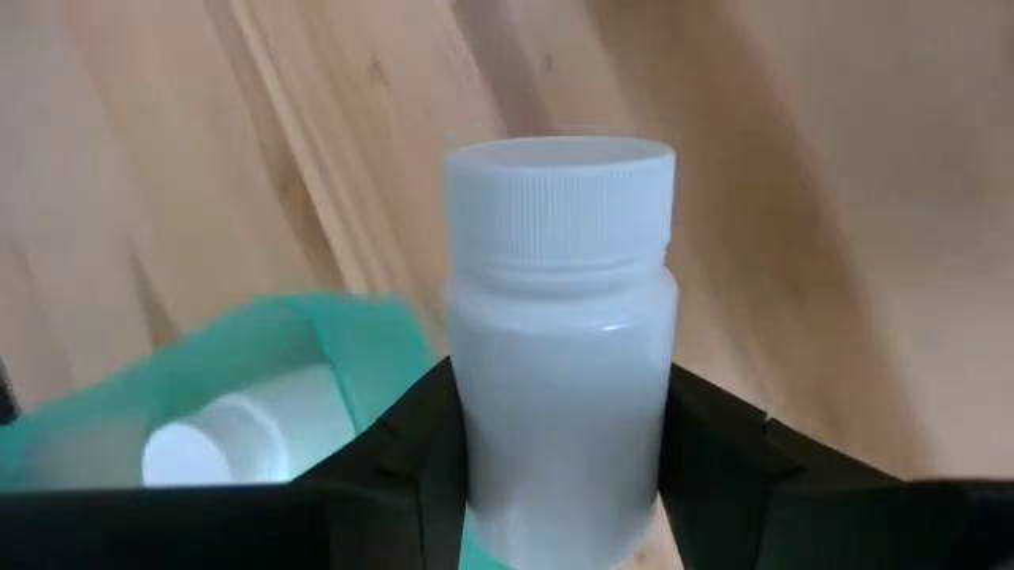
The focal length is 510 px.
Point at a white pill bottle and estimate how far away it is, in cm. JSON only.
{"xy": [561, 285], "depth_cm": 7.1}
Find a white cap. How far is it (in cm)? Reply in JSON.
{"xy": [558, 200], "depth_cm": 6.6}
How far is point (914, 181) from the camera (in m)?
0.157
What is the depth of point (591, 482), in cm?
8.1
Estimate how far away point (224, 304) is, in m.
0.237
